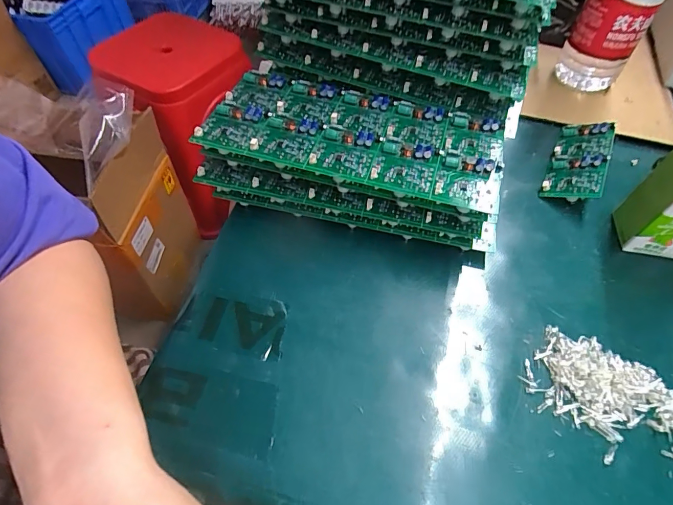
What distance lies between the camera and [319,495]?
0.223 meters

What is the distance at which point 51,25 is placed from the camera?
128.6cm

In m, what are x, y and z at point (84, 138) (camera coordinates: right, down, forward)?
(-0.461, -0.208, 0.724)

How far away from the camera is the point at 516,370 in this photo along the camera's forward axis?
26.4 cm

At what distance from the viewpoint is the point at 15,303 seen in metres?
0.233

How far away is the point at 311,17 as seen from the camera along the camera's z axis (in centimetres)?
32.9

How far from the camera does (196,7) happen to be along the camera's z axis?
5.368 ft

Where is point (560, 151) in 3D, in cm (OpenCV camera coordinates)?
(21.0, -9.5, 37.1)

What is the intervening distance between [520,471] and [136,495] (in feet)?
0.670

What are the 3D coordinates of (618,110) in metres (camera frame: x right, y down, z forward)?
(0.293, -0.148, 0.413)

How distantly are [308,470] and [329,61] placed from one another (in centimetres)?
31.5

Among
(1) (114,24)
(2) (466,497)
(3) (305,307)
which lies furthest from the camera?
(1) (114,24)

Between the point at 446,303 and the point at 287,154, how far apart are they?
16.1 centimetres

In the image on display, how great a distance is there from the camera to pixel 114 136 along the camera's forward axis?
710 millimetres

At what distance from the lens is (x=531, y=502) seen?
0.224 metres

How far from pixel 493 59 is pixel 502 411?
0.263 metres

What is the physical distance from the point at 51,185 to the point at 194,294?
0.124m

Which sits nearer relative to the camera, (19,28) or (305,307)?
(305,307)

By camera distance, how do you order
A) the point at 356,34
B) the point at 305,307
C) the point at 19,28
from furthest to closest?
the point at 19,28
the point at 356,34
the point at 305,307

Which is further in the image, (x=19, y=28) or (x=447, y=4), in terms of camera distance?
(x=19, y=28)

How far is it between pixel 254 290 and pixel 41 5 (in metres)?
1.590

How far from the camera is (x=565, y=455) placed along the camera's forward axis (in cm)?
23.7

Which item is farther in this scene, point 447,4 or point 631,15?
point 631,15
